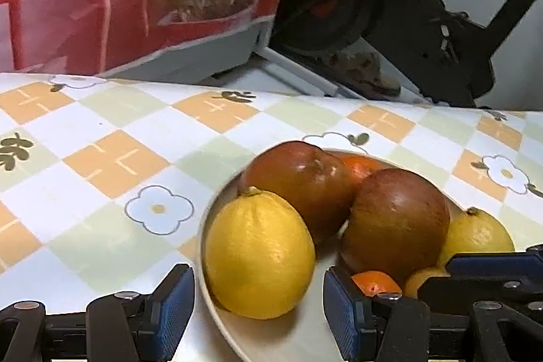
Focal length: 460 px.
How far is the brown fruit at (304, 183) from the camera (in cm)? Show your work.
Real size ≈ 6.1 cm
Opposite edges: (261, 153), (348, 214)
Size in pixels = √((348 − 261)² + (214 − 153)²) = 106 px
Distance = focal length × real size / size in pixels = 460 × 6.1 / 106 = 26.5 cm
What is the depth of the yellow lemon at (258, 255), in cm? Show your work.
Real size ≈ 6.0 cm
Opposite edges: (231, 311), (286, 201)
Size in pixels = √((286 − 231)² + (311 − 201)²) = 123 px
Distance = focal length × real size / size in pixels = 460 × 6.0 / 123 = 22.4 cm
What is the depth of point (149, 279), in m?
0.250
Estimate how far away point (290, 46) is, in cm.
144.2
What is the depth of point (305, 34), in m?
1.392
